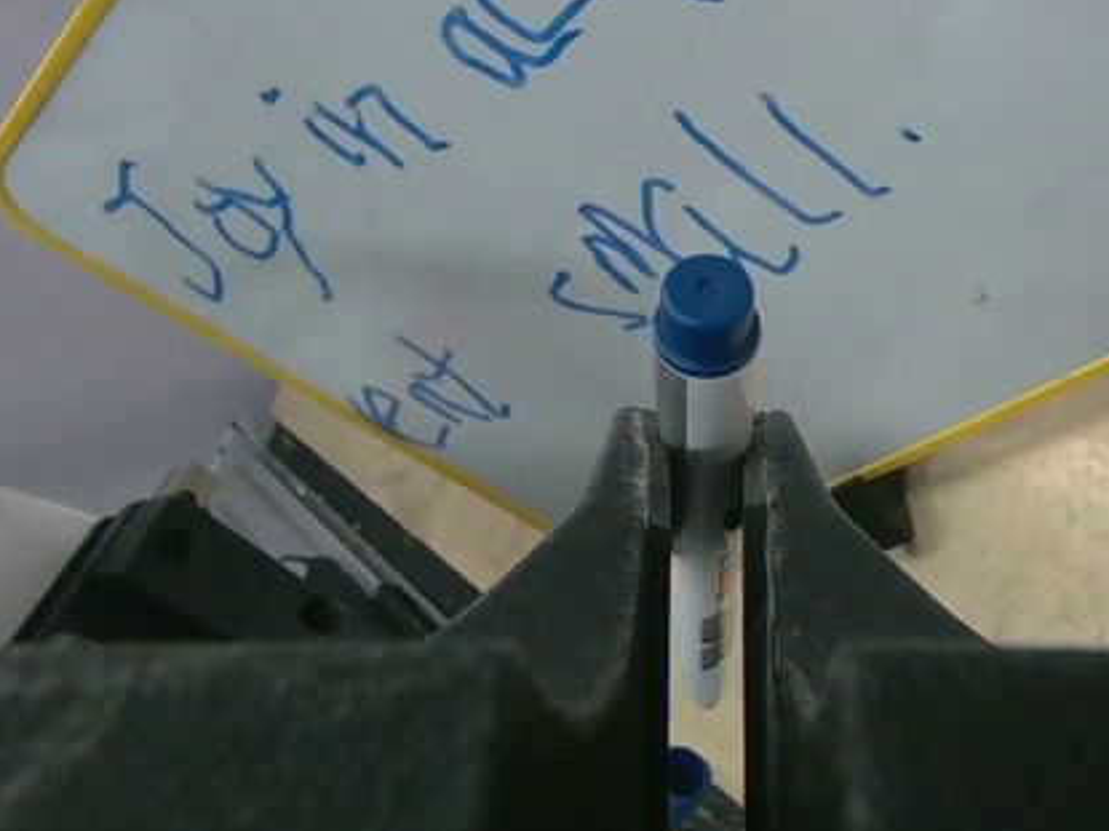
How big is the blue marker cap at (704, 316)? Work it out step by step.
Actual size ~ 1.2 cm
Opposite edges: (696, 256), (713, 375)
Size in pixels = sqrt((713 - 696)**2 + (375 - 256)**2) = 120 px
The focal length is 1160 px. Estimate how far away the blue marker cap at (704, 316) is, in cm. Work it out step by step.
Distance from the camera = focal length * actual size / size in pixels = 1160 * 1.2 / 120 = 11.6 cm
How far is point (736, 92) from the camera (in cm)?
29.2
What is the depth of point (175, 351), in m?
0.793
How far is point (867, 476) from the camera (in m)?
0.405
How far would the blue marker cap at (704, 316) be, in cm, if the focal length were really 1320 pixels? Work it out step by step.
Distance from the camera = focal length * actual size / size in pixels = 1320 * 1.2 / 120 = 13.2 cm
